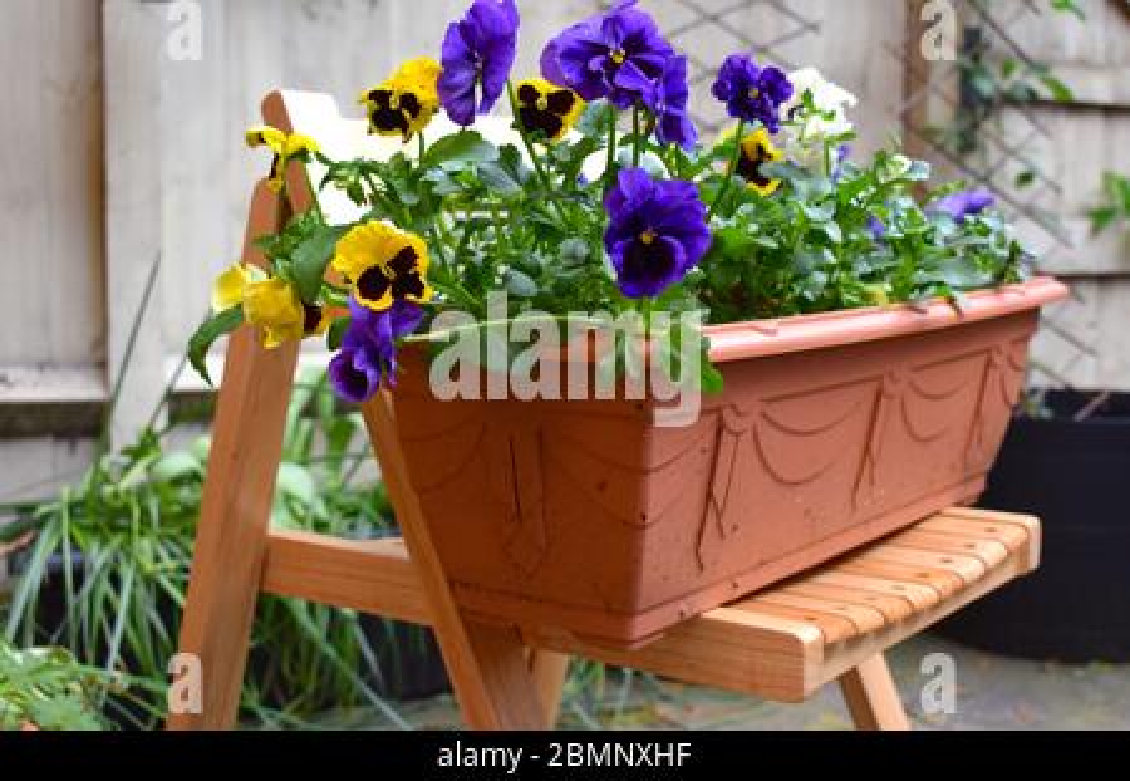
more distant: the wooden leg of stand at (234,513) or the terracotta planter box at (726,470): The wooden leg of stand
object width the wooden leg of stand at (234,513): 5 centimeters
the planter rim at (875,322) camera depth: 145 centimeters
